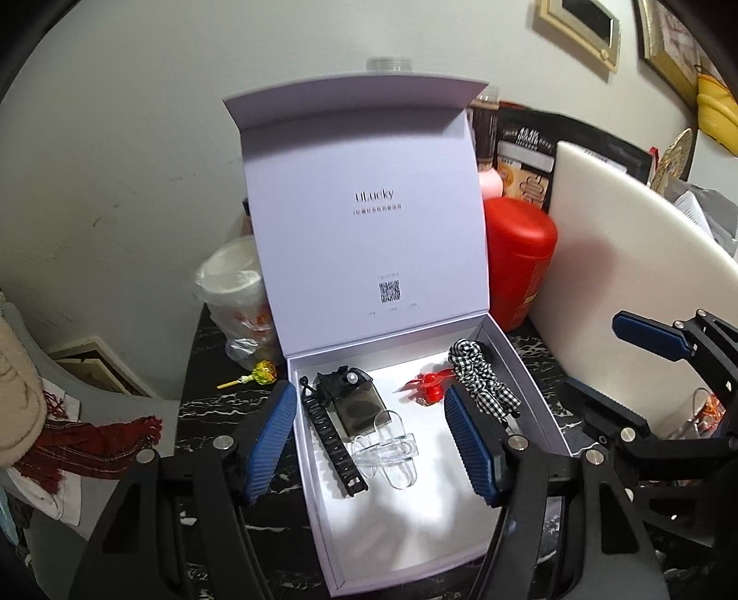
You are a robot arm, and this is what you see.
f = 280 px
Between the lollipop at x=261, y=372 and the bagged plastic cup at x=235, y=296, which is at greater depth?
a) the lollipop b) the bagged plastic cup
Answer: a
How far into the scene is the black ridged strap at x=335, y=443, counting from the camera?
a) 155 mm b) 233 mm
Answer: b
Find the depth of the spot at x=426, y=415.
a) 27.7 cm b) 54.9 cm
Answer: a
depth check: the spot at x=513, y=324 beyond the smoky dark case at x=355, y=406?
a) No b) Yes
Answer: b
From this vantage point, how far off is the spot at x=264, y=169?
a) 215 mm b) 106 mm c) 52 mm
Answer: a
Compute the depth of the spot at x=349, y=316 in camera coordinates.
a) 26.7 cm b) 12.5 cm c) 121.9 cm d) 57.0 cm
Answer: a
